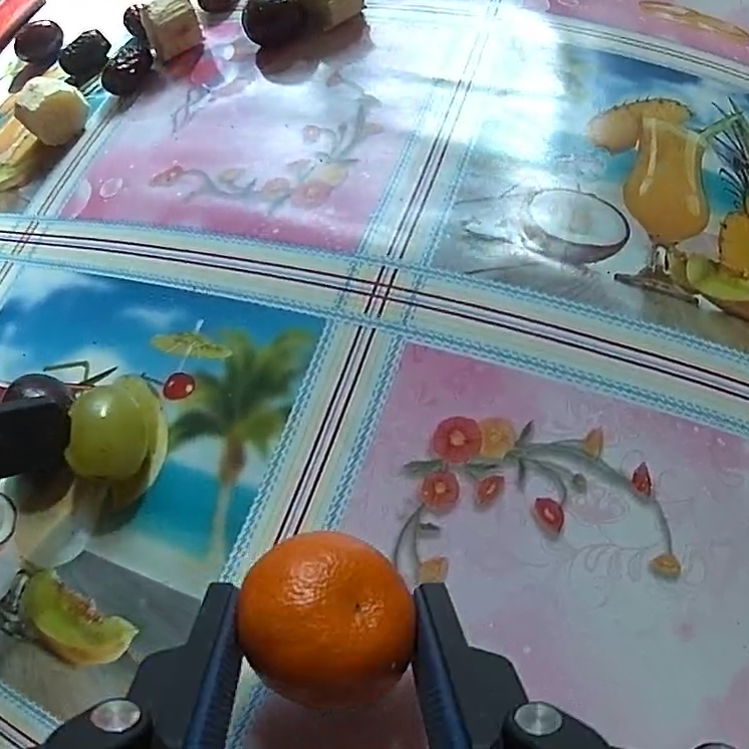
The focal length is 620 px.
3D distance between the green grape at pixel <108, 446> and the tangerine at pixel <326, 618> (inches) = 3.2
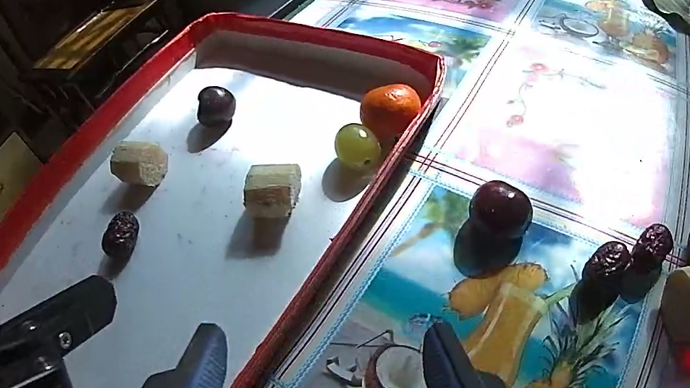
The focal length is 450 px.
3D distance between the red-rimmed white tray at pixel <204, 260> and the green grape at pixel <357, 149> (inches) = 3.9
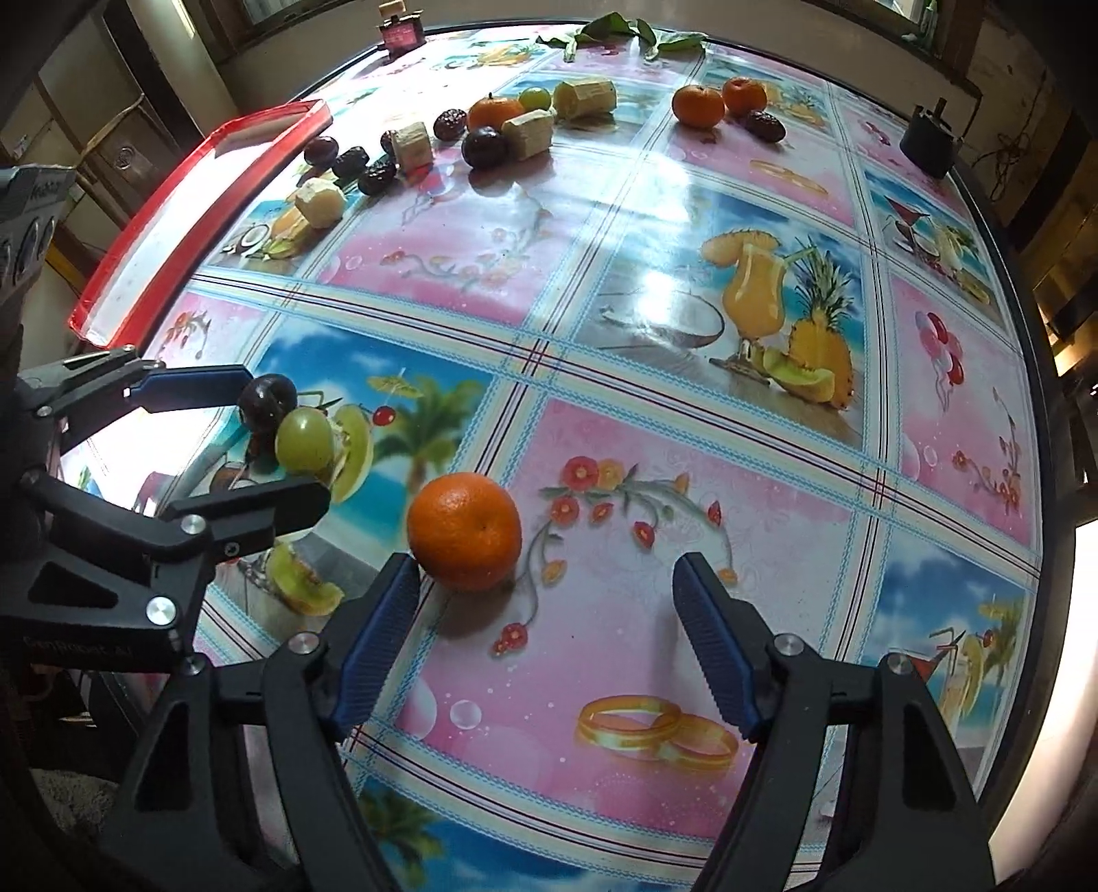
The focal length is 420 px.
3D distance between the tangerine at pixel <463, 519> and the green grape at pixel <302, 441> (inches) = 2.9
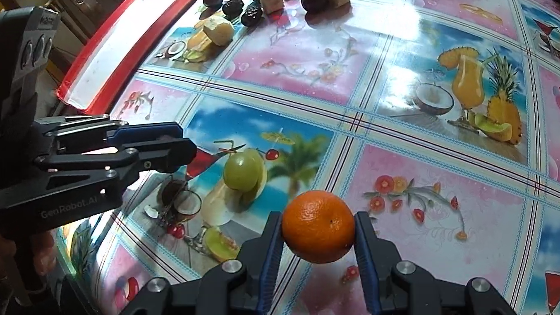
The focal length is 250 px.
3D distance between the green grape at pixel <240, 170> and the tangerine at pixel <318, 222> (inches) = 3.0
